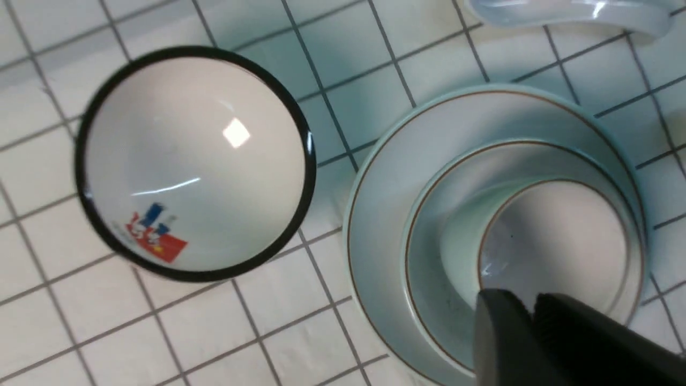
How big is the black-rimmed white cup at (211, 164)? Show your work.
True size ~ 11.1 cm
Endpoints: (75, 164), (315, 164)
Size in the image = 315 - 75 = 240 px
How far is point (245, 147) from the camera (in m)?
0.257
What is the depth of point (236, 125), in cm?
25.3
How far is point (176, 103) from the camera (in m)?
0.245
